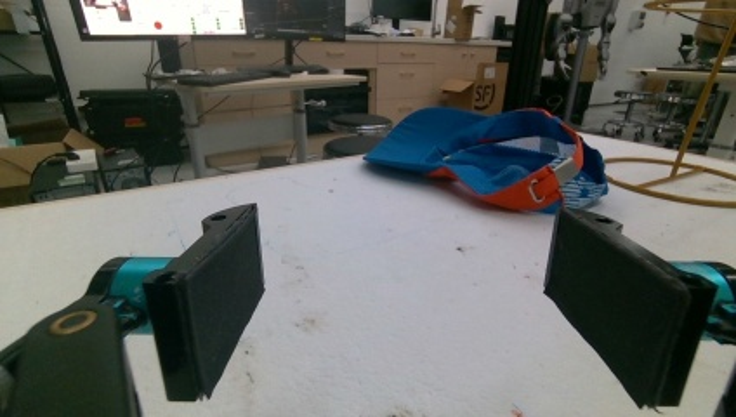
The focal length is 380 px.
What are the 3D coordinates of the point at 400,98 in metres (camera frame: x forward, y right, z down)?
(3.097, 0.261, -0.908)

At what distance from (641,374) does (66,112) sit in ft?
9.806

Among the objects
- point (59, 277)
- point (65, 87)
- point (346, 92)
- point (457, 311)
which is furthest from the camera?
point (346, 92)

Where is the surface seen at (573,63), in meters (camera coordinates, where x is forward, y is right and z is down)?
(3.358, 1.842, -1.303)

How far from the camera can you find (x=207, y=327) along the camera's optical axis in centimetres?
7.1

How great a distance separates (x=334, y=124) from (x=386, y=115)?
52.14 inches

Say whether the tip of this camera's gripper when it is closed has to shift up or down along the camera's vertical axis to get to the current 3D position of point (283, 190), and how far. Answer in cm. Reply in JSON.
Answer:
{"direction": "up", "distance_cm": 2.6}

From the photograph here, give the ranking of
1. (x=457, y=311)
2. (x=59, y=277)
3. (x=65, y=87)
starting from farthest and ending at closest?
(x=65, y=87)
(x=59, y=277)
(x=457, y=311)

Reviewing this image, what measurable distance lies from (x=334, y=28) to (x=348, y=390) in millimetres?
2030

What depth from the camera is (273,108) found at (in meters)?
2.516

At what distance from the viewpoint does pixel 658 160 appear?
49.5 centimetres

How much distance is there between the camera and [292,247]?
0.274m

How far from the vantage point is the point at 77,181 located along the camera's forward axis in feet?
4.054

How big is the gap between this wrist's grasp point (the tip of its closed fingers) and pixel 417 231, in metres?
0.190

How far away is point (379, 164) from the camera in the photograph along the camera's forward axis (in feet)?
1.526

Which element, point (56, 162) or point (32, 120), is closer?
point (56, 162)

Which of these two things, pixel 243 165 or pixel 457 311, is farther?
pixel 243 165

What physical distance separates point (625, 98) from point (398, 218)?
13.431ft

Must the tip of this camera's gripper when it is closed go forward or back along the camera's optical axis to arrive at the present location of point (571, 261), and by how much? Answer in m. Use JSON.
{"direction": "back", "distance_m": 0.021}

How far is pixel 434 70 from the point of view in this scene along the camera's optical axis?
318.1 cm

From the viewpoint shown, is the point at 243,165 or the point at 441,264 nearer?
the point at 441,264

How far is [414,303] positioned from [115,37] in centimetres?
164.3

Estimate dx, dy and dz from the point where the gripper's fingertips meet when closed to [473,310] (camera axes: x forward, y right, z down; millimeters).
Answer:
(99, 49, 50)

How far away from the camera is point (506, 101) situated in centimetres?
151.6

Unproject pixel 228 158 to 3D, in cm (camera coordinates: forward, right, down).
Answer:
(254.6, -94.7, -33.6)

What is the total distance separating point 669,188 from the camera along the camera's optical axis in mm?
406

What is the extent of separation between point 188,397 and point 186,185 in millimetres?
360
